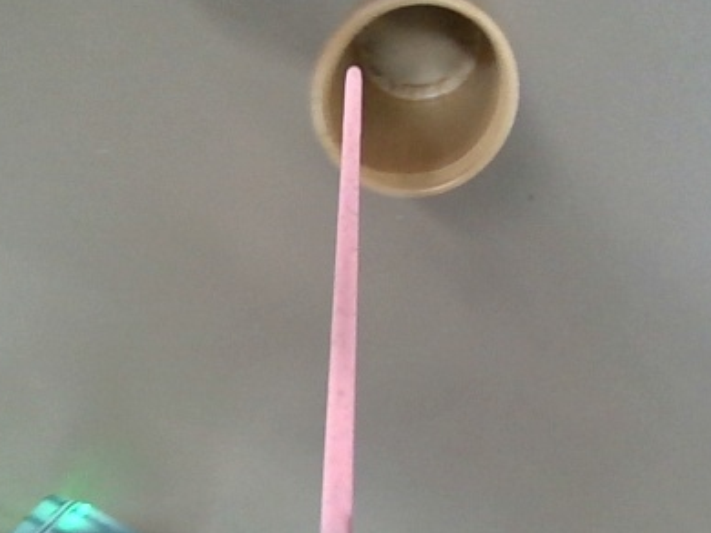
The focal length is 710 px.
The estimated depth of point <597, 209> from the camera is 428 millimeters.
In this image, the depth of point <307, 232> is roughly 452 millimeters.
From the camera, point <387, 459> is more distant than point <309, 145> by 116 millimeters.
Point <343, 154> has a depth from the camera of 229 millimeters.
